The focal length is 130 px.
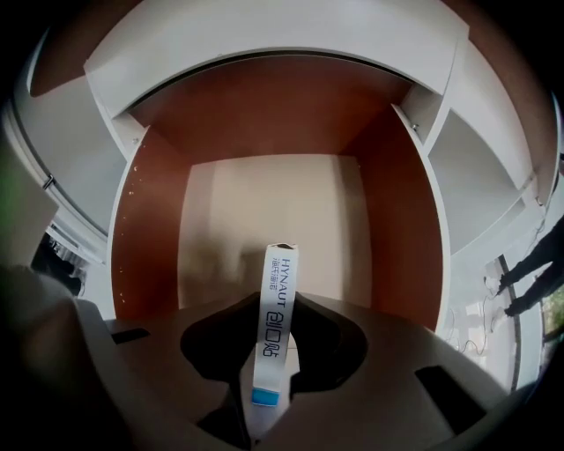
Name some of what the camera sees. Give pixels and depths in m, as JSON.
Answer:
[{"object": "slim white box", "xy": [278, 282], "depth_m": 0.090}, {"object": "open drawer", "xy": [264, 197], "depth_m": 0.164}]

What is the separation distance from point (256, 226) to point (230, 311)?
10.6 centimetres

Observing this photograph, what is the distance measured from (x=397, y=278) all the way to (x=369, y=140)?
0.525ft

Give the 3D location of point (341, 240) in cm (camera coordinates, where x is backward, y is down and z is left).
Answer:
(-15.1, 1.7, -7.2)

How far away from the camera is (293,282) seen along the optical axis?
8.9 cm

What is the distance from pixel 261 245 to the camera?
156 millimetres

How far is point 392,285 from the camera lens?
0.11m

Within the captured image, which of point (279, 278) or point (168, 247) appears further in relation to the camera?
point (168, 247)

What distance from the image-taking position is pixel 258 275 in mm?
151

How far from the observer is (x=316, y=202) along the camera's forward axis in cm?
15.9

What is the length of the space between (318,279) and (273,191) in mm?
120

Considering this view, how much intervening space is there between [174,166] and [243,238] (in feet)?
0.47

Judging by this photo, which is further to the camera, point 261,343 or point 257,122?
point 257,122

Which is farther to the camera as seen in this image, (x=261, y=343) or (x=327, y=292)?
(x=327, y=292)

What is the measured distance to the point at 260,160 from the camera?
0.564ft

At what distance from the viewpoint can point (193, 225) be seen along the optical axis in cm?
16.6

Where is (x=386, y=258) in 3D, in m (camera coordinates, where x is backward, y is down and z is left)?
(-0.120, 0.035, -0.113)

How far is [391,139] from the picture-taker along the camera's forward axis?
9.6 cm
